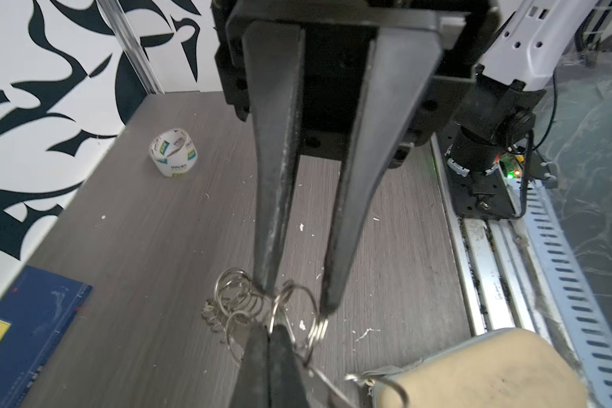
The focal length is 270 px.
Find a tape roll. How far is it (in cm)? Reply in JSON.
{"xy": [171, 149], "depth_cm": 58.0}
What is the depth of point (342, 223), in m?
0.075
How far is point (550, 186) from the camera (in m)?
0.392
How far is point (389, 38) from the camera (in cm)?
8.4
